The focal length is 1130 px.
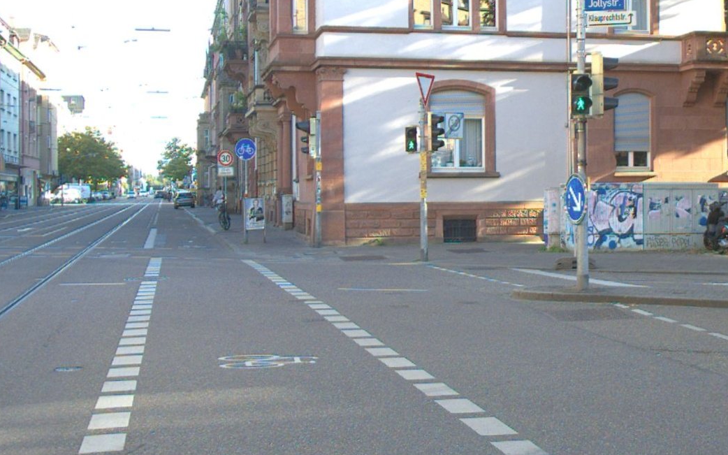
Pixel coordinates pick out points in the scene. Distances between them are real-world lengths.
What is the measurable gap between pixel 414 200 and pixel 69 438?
24324mm

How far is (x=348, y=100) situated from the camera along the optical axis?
3082 centimetres

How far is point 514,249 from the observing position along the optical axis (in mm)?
28114

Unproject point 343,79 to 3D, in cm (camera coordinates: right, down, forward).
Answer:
(-56, -384, 3072)

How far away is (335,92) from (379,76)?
131 centimetres

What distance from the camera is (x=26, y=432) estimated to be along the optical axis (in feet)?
24.3

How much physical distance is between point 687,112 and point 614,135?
2395 millimetres

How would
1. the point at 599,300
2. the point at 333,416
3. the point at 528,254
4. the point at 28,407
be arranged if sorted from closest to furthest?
the point at 333,416, the point at 28,407, the point at 599,300, the point at 528,254

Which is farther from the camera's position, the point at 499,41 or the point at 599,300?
the point at 499,41

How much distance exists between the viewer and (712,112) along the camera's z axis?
32.4 metres

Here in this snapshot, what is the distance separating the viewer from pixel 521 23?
104ft

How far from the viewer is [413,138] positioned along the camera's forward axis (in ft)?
102

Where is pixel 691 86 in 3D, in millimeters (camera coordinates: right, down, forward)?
(9432, -3876, 31799)

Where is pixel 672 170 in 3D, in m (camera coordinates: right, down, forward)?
(9.00, -1.59, 32.28)

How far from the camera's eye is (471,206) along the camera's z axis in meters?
31.4

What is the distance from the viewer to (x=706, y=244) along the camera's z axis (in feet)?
91.0

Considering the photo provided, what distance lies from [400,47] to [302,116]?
16.0ft

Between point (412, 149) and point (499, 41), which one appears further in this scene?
point (499, 41)

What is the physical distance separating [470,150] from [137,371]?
23.2 metres

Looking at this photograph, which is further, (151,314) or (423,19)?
(423,19)

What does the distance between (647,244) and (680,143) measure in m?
5.81

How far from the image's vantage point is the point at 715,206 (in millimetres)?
26664

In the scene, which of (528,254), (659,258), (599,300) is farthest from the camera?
(528,254)
